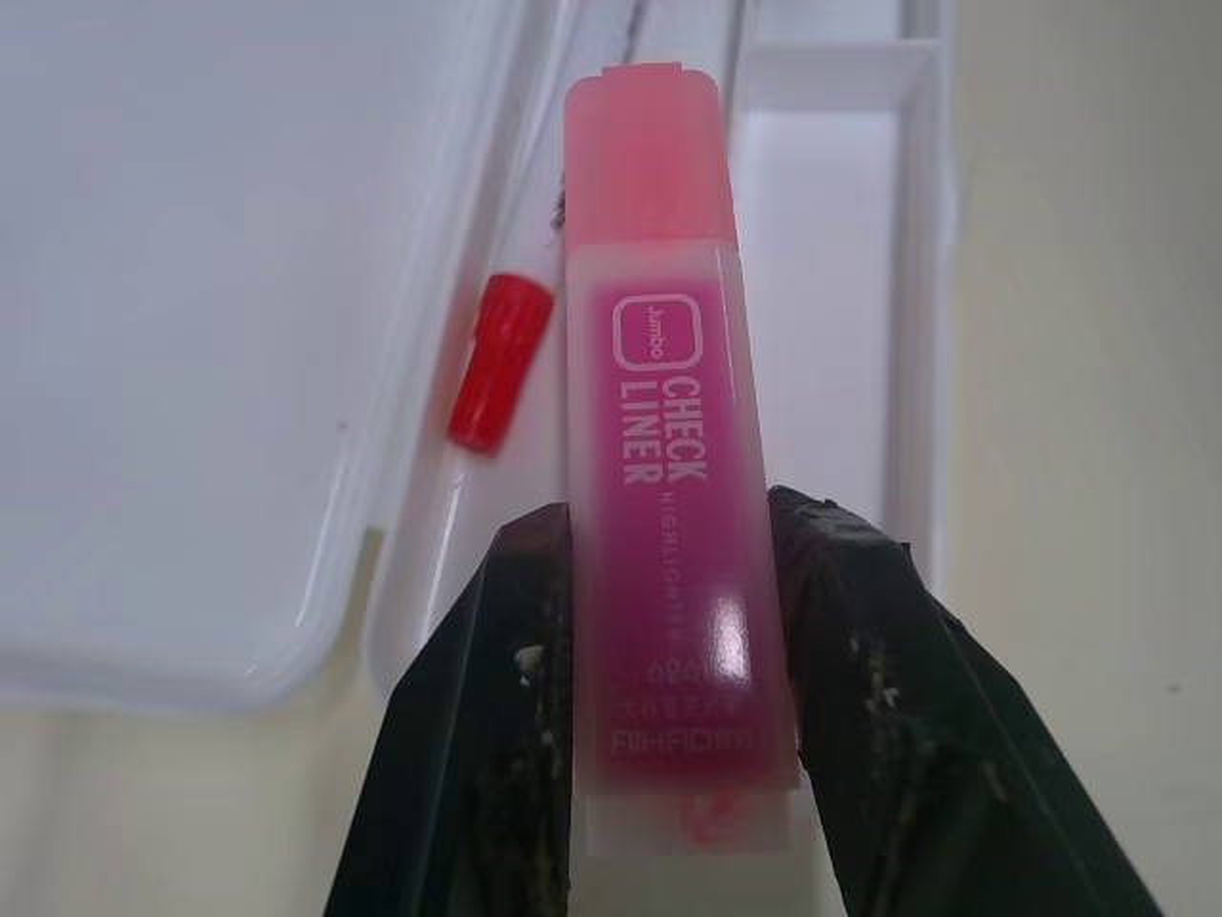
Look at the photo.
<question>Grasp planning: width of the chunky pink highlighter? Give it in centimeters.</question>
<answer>Somewhere near 2.3 centimetres.</answer>
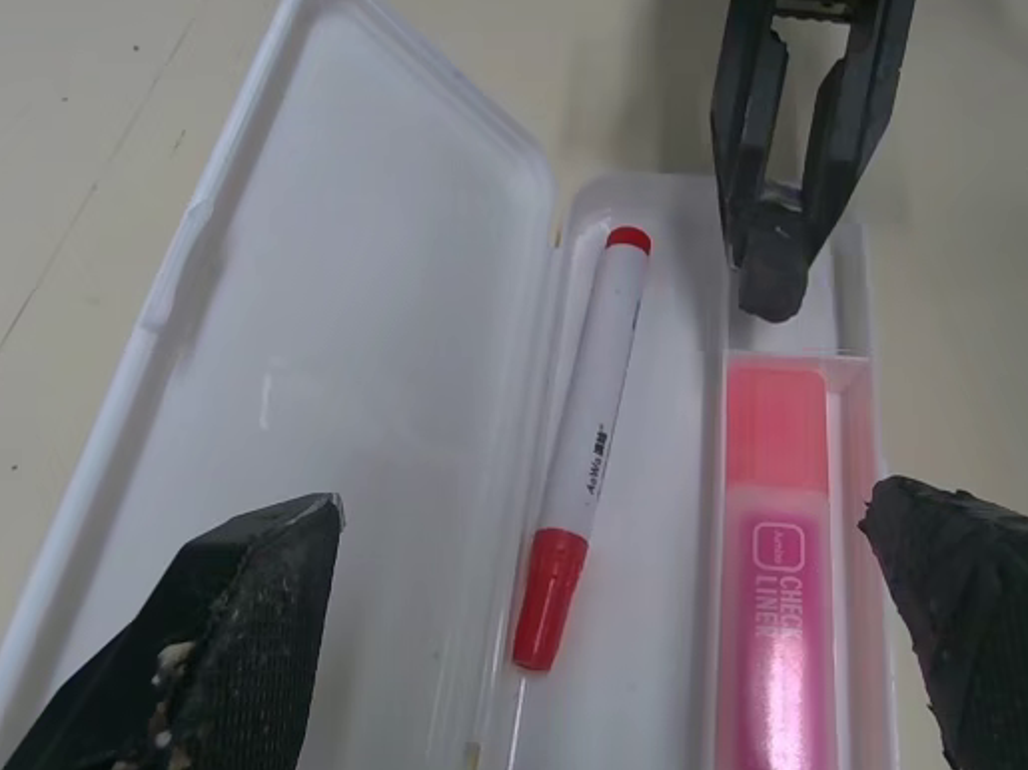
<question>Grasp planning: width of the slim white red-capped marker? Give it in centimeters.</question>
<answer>Somewhere near 1.4 centimetres.</answer>
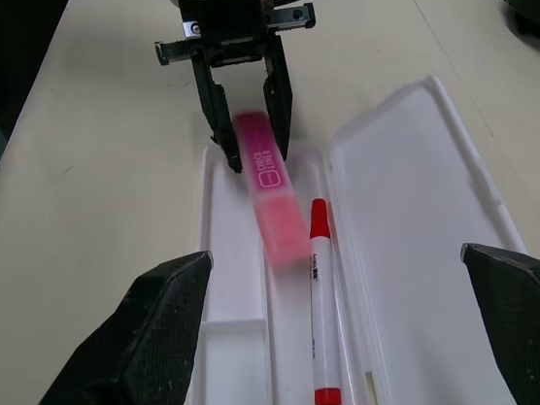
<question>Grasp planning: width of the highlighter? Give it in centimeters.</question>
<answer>Somewhere near 2.6 centimetres.</answer>
